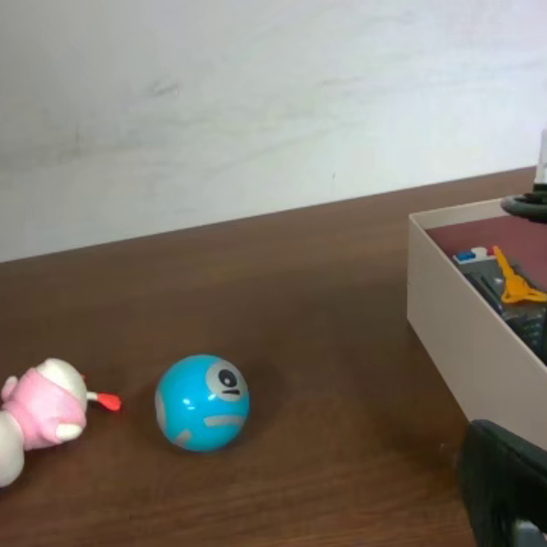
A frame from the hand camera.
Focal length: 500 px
Would a small rightward shift of the gripper, as seen by the wrist camera, take it toward or away from the pink toy? -> away from
From the camera's view, which side of the pink toy faces away from the blue ball, right or left, so a sideways reach there won't hit the blue ball? -> left
